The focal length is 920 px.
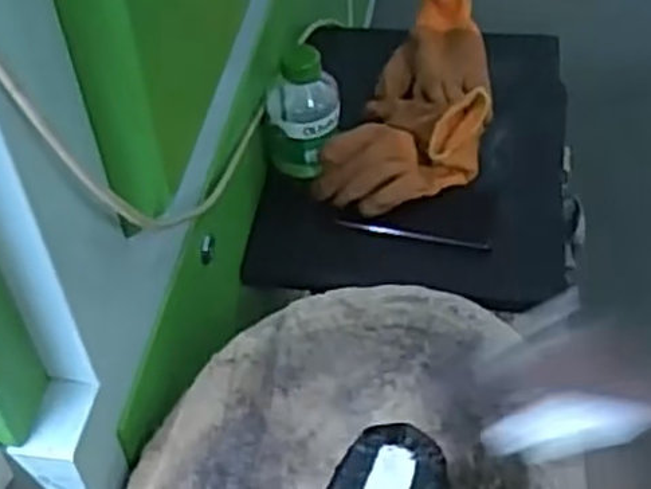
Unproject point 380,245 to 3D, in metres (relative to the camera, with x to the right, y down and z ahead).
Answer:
(0.053, 0.001, 0.890)

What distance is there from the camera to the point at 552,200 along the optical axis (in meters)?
0.90

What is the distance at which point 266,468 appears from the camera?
1.930 feet

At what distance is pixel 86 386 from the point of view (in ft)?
1.80

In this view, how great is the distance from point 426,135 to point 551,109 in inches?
6.33

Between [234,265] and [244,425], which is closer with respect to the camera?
[244,425]

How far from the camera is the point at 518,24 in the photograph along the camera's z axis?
6.805ft

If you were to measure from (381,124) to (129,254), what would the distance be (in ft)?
1.37

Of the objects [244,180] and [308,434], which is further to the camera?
[244,180]

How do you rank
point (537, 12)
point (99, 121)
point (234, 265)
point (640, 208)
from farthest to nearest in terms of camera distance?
point (537, 12) → point (640, 208) → point (234, 265) → point (99, 121)

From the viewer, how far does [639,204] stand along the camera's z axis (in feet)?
6.00

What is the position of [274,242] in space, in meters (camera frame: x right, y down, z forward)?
(-0.051, -0.002, 0.911)

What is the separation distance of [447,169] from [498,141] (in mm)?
84

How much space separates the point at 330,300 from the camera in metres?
0.68

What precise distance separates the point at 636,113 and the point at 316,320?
1497 millimetres

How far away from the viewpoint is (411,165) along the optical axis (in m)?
0.90

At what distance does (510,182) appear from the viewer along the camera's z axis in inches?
35.90

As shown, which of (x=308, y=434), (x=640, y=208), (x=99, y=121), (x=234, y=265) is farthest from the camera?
(x=640, y=208)

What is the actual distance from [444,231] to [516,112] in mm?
201

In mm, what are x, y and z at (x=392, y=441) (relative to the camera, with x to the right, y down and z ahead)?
(36, 107, 497)

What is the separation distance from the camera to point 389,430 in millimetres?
501

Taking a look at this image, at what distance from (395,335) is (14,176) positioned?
30.1 centimetres

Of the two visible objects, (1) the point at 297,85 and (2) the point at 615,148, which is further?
(2) the point at 615,148
